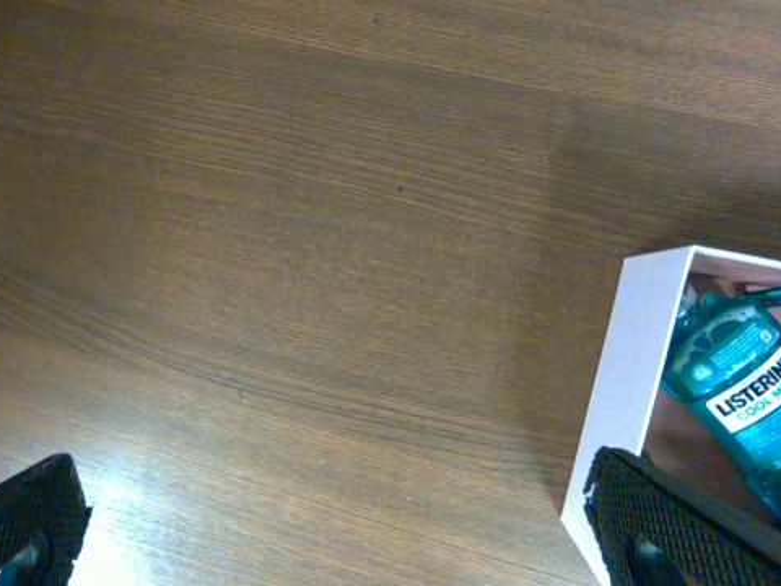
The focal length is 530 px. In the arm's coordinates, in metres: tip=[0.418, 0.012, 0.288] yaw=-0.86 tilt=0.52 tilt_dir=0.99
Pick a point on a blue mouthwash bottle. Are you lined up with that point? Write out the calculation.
Blue mouthwash bottle: at (752, 389)
Where the gripper would land: (403, 356)
Gap right in the picture ~ 0.214 m
Gap up in the picture ~ -0.012 m
Picture right, in the arm's axes = (cos(yaw), sin(yaw)) = (cos(-0.86), sin(-0.86)) = (0.652, -0.758)
Picture up, in the arm's axes = (-sin(yaw), cos(yaw)) = (0.758, 0.652)
Move = gap right * picture right + gap up * picture up = 0.214 * (0.652, -0.758) + (-0.012) * (0.758, 0.652) = (0.130, -0.170) m
New position = tip + move = (0.418, 0.012) + (0.130, -0.170) = (0.548, -0.158) m
Length of the move = sqrt(0.130**2 + (-0.170)**2) = 0.214 m
Lined up (within 0.02 m)? 0.214 >= 0.02, so no
